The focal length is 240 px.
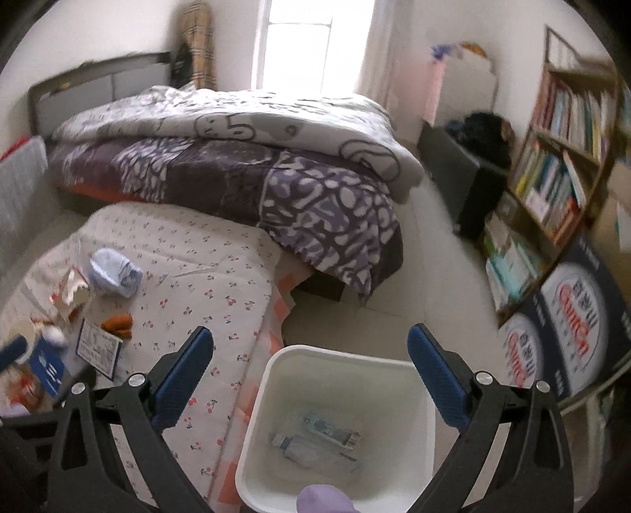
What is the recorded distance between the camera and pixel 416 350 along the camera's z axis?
0.314ft

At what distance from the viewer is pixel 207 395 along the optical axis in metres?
0.230

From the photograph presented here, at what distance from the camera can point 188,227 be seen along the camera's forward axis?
43.2 cm

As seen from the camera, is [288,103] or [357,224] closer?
[357,224]

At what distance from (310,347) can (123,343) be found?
0.264 m

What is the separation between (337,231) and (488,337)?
653mm

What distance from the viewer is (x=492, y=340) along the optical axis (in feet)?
2.025

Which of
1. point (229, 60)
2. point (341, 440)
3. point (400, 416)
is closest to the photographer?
point (400, 416)

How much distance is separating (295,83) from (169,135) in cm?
202.7

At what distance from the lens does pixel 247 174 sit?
458 millimetres

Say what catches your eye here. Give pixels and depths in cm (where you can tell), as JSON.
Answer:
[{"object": "bookshelf", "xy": [559, 166]}, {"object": "purple patterned quilt", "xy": [275, 185], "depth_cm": 45.3}, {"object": "white bin", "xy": [275, 374], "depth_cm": 29.3}]

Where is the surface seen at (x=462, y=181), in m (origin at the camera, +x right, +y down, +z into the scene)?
(0.724, -0.383, 0.955)

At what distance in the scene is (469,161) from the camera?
34.41 inches

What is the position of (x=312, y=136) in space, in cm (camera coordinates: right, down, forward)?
(0.4, -28.8, 50.7)

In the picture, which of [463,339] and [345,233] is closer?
[345,233]

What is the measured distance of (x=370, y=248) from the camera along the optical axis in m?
0.469

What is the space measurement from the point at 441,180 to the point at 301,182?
1216 millimetres

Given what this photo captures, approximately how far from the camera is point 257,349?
0.296 metres
